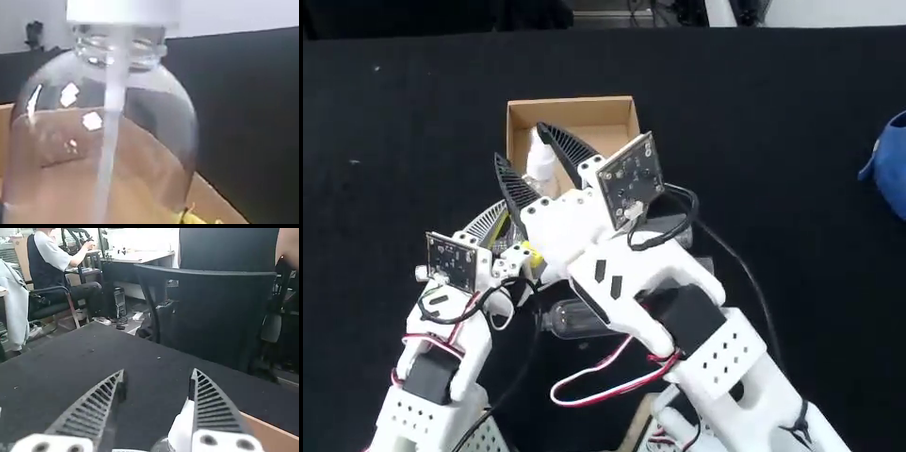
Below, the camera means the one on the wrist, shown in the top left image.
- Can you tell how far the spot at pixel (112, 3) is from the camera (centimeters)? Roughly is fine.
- That's 10 centimeters.
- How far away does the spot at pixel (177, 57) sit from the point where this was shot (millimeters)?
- That's 544 millimeters.
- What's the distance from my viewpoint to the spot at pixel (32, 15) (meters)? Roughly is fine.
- Close to 1.67 meters.
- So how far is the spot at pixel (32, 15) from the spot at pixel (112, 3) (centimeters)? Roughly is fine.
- It's about 164 centimeters.
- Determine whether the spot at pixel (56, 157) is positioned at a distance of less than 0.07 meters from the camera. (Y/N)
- N
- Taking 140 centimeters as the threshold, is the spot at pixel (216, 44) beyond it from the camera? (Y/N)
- N
